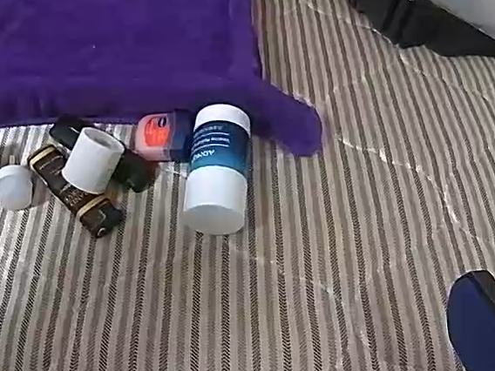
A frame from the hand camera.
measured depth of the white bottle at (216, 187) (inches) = 11.7
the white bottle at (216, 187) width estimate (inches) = 1.3
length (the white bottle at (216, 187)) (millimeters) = 80
